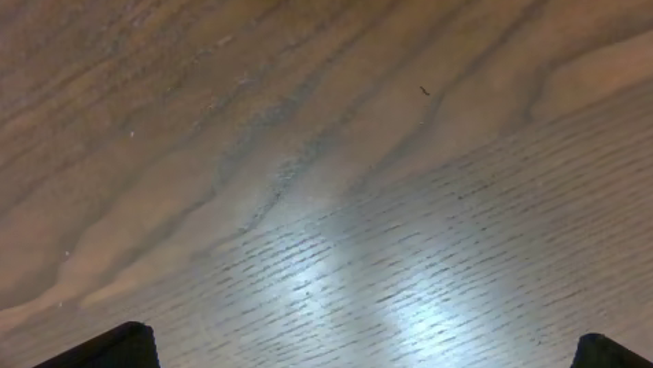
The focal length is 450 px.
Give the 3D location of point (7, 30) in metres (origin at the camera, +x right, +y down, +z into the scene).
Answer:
(-0.119, -0.057, 0.177)

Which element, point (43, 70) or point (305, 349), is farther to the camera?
point (305, 349)

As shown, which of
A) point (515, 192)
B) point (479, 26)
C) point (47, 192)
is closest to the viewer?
point (479, 26)

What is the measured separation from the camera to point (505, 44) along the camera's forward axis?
6.25 inches

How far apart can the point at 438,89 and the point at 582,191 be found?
7.4 cm

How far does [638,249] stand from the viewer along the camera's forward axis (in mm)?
181

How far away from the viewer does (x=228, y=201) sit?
0.635 feet

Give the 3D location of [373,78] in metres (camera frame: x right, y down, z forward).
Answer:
(0.018, -0.039, 0.169)

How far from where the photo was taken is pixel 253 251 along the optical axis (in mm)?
202

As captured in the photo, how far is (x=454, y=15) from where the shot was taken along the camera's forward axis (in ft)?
0.52

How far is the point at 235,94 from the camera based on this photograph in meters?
0.18

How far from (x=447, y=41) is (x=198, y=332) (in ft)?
0.58

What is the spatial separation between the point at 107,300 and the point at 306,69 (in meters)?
0.15

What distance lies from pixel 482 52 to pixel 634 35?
0.05m

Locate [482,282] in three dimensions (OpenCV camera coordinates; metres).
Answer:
(0.071, 0.044, 0.195)

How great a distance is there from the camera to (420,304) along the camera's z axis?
203 mm

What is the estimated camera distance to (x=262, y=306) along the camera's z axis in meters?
0.21

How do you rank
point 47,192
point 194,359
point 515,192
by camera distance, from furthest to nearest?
point 194,359
point 47,192
point 515,192

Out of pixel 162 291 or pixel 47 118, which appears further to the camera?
pixel 162 291

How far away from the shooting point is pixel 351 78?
0.556 ft

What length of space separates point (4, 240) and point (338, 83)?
17.0 cm

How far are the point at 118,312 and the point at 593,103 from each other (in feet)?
0.76

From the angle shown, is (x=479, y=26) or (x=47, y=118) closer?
(x=479, y=26)
